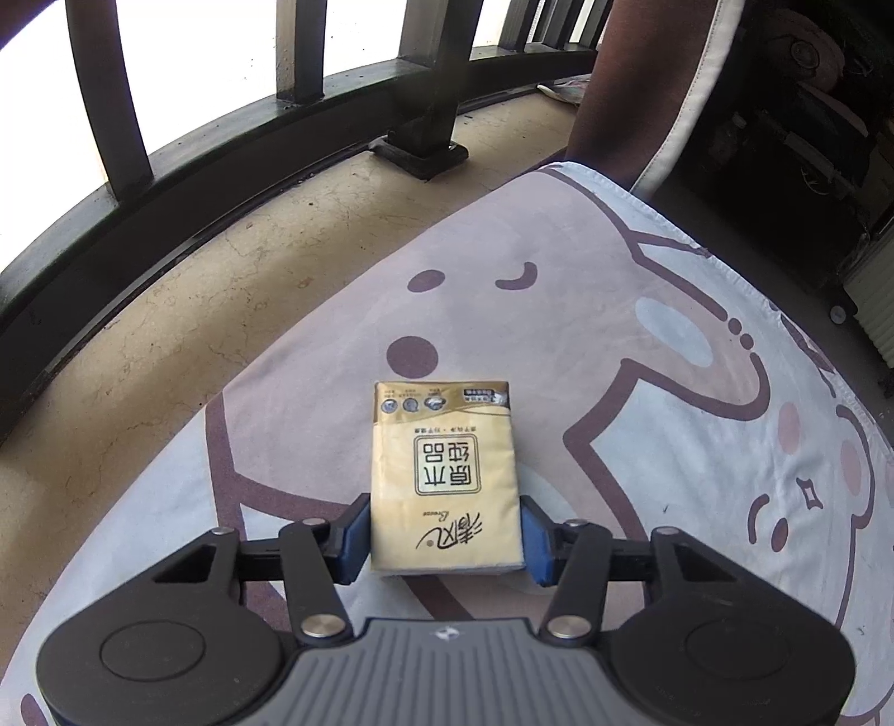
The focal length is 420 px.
Tell me how wide the tan tissue pack is.
A) 1.4 cm B) 4.9 cm C) 2.6 cm
B) 4.9 cm
how far apart the cartoon blanket at (669, 396) and the tan tissue pack at (445, 487)
A) 15.1 cm B) 5.6 cm C) 9.2 cm
A) 15.1 cm
